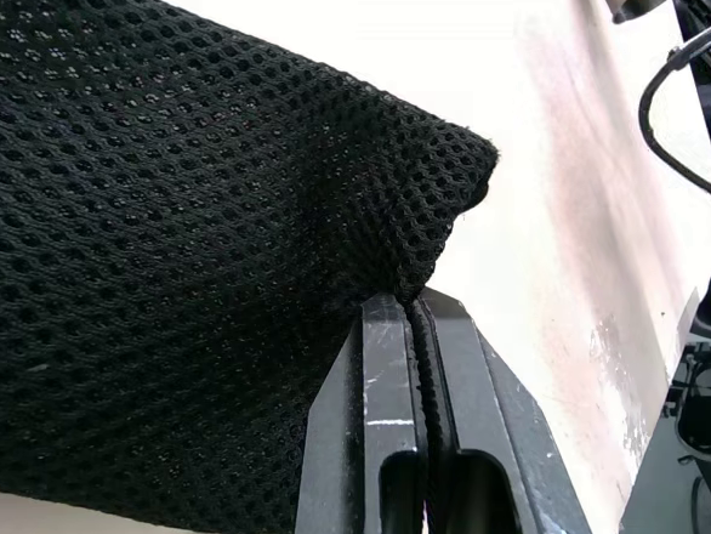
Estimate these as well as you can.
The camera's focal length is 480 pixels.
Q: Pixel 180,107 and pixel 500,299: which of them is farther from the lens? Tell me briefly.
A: Depth comparison of pixel 180,107 and pixel 500,299: the farther is pixel 500,299.
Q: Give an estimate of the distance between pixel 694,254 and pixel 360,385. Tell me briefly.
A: Measured in 3D, the distance from pixel 694,254 to pixel 360,385 is 44.0 cm.
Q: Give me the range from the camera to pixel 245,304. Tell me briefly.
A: The depth of pixel 245,304 is 9.3 cm.
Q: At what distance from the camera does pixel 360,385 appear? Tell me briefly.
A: Along the camera's viewing axis, pixel 360,385 is 6.6 cm out.
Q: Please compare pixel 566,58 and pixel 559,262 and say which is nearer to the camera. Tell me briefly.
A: Looking at pixel 566,58 and pixel 559,262, the camera sits closer to pixel 559,262.
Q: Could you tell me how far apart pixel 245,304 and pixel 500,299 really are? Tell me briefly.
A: The distance from pixel 245,304 to pixel 500,299 is 13.6 cm.
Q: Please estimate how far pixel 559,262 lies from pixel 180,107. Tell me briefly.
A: The 3D distance between pixel 559,262 and pixel 180,107 comes to 20.3 cm.
